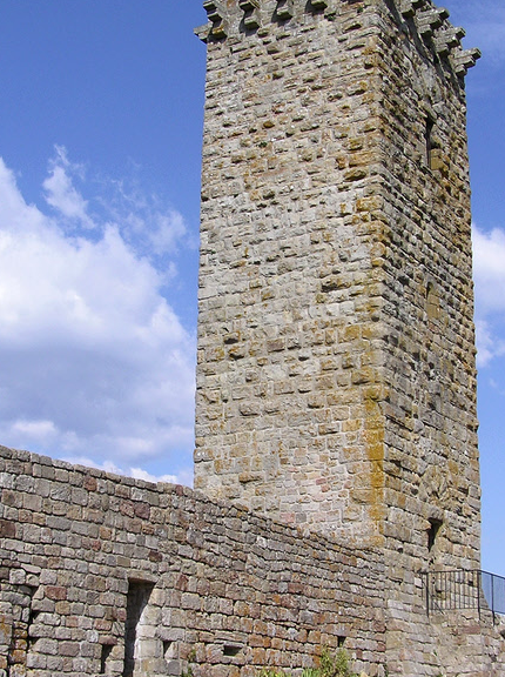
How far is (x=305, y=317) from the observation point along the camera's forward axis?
592 inches

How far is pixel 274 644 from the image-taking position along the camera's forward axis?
1161 centimetres

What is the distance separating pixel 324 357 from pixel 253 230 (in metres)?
2.37

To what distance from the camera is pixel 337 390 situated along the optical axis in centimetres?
1446

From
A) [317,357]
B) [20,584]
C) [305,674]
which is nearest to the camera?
[20,584]

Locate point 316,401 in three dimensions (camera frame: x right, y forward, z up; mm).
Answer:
(857, 14583, -841)

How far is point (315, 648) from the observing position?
40.3 feet

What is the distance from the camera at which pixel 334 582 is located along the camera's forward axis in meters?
12.8

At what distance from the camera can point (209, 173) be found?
54.4ft

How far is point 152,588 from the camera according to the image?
1029cm

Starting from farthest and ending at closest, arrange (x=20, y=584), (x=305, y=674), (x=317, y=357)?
(x=317, y=357) > (x=305, y=674) > (x=20, y=584)

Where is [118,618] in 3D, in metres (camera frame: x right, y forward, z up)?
(-1.21, 9.81, -2.53)

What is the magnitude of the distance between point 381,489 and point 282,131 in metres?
5.59

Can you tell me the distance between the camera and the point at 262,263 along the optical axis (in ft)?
51.3

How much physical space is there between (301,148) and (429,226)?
7.53 feet

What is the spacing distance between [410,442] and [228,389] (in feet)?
8.71

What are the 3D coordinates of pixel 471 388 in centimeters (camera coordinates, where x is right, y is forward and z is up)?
(339, 1680, -77)

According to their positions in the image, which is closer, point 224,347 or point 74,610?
point 74,610

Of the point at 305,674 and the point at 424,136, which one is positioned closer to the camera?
the point at 305,674

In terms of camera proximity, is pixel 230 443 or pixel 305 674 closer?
pixel 305 674

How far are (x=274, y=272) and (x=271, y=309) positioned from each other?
557mm

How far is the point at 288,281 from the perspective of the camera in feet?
50.3

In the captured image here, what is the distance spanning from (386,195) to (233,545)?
6.07 m
